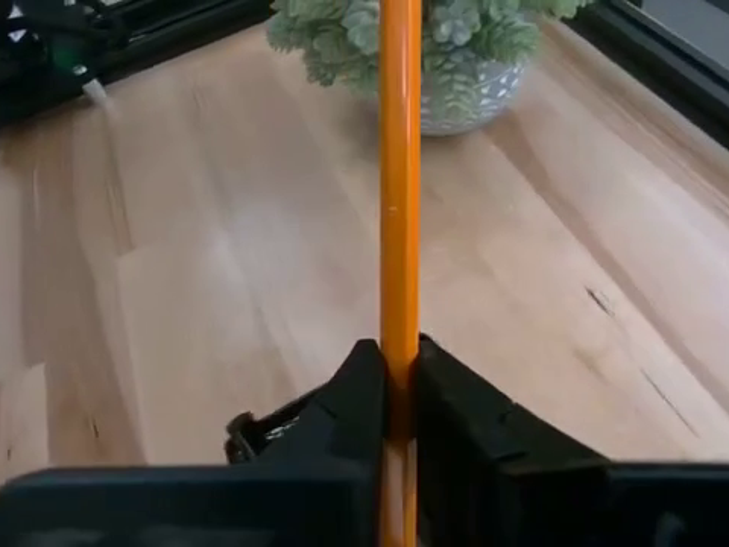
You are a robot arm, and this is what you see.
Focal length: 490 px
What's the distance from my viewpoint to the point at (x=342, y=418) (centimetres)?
6.9
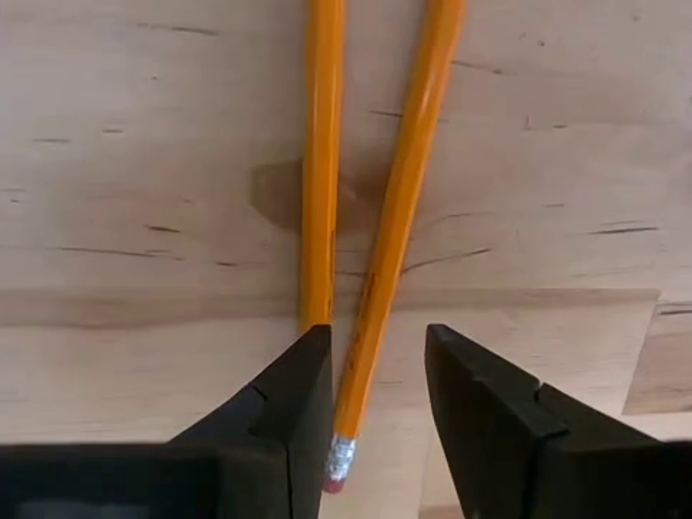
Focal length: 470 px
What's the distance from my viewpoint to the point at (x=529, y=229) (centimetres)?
12.0
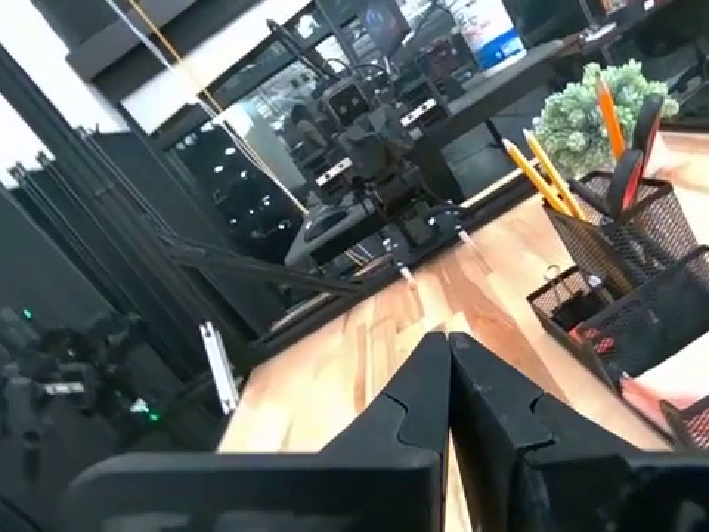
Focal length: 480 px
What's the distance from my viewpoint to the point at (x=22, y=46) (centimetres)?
301.2
